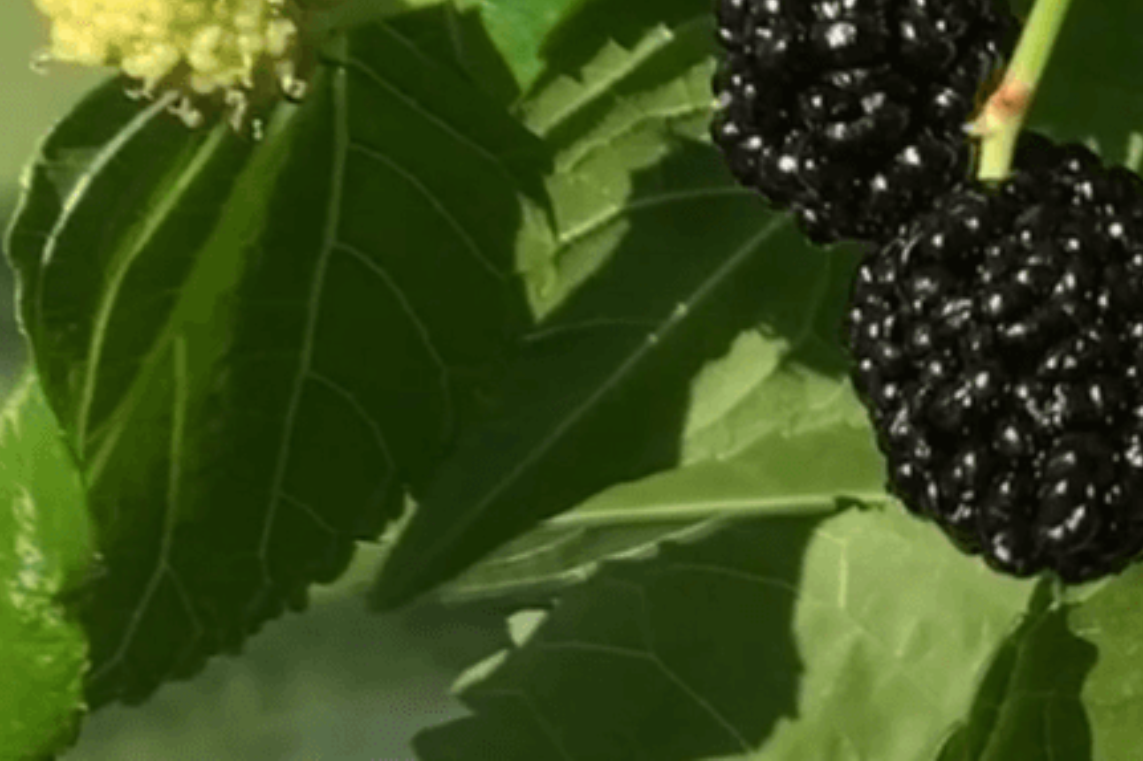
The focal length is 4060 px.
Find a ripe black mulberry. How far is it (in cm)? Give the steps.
Pixel: (1048, 367)
Endpoints: (985, 186), (1117, 568)
Apparent size = √((1117 − 985)² + (568 − 186)²) = 404 px
Real size ≈ 1.8 cm
Distance from the camera = focal length × real size ÷ apparent size = 4060 × 1.8 ÷ 404 = 18.1 cm
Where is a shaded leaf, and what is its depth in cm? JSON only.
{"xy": [266, 266], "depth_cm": 23.3}
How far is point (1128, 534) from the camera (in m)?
0.18
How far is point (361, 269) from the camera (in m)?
0.23
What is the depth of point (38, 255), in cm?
22.0
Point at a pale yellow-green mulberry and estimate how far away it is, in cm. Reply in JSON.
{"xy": [179, 3], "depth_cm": 18.0}
